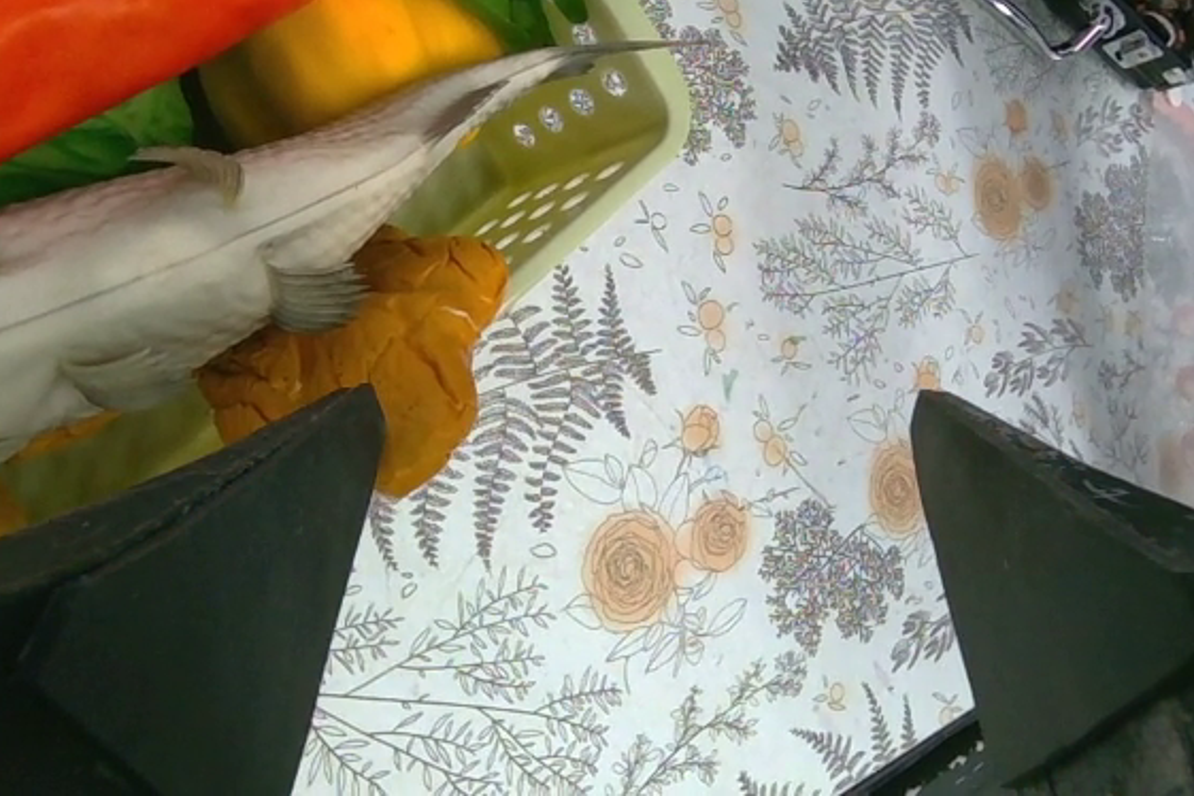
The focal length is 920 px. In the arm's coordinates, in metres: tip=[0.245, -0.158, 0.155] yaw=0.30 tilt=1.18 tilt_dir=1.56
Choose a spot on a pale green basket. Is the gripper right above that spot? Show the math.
Pale green basket: at (565, 156)
Where the gripper would land: (344, 438)
Offset right in the picture ≈ 0.048 m
Offset up in the picture ≈ 0.086 m
Picture right, in the arm's axes = (cos(yaw), sin(yaw)) = (cos(0.30), sin(0.30)) = (0.955, 0.296)
Picture up, in the arm's axes = (-sin(yaw), cos(yaw)) = (-0.296, 0.955)
Move = offset right × picture right + offset up × picture up = 0.048 × (0.955, 0.296) + 0.086 × (-0.296, 0.955) = (0.020, 0.096) m
New position = tip + move = (0.245, -0.158) + (0.020, 0.096) = (0.265, -0.062) m
Length of the move = √(0.020² + 0.096²) = 0.098 m
Lined up (within 0.02 m)? 0.098 ≥ 0.02, so no
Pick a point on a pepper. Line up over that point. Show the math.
Pepper: at (382, 30)
Where the gripper would land: (344, 438)
Offset right in the picture ≈ -0.024 m, after correcting for the viewing angle (in raw pixels, the point is right of the landing spot)
Offset up in the picture ≈ 0.088 m
Picture right, in the arm's axes = (cos(yaw), sin(yaw)) = (cos(0.30), sin(0.30)) = (0.955, 0.296)
Picture up, in the arm's axes = (-sin(yaw), cos(yaw)) = (-0.296, 0.955)
Move = offset right × picture right + offset up × picture up = -0.024 × (0.955, 0.296) + 0.088 × (-0.296, 0.955) = (-0.049, 0.077) m
New position = tip + move = (0.245, -0.158) + (-0.049, 0.077) = (0.196, -0.081) m
Length of the move = √((-0.049)² + 0.077²) = 0.091 m
Lined up before the move (within 0.02 m)? 0.091 ≥ 0.02, so no
